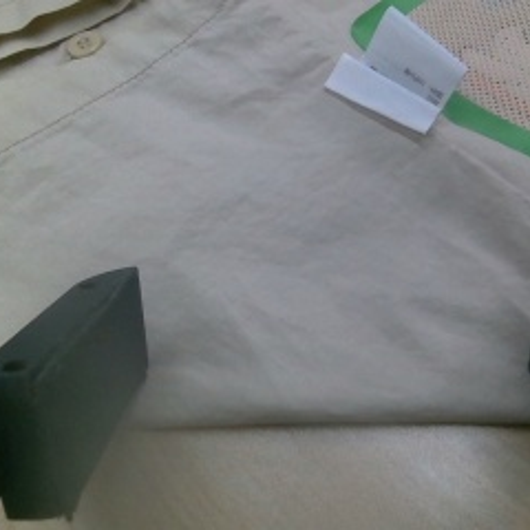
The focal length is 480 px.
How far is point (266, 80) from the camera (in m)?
0.136
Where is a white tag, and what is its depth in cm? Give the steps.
Position in the image: (405, 80)
Opposite edges: (367, 52), (445, 103)
Size in pixels = sqrt((445 - 367)^2 + (103 - 52)^2) = 93 px
Actual size: about 2.5 cm
Distance = focal length * actual size / size in pixels = 480 * 2.5 / 93 = 12.9 cm
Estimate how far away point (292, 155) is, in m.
0.124
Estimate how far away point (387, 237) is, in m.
0.112
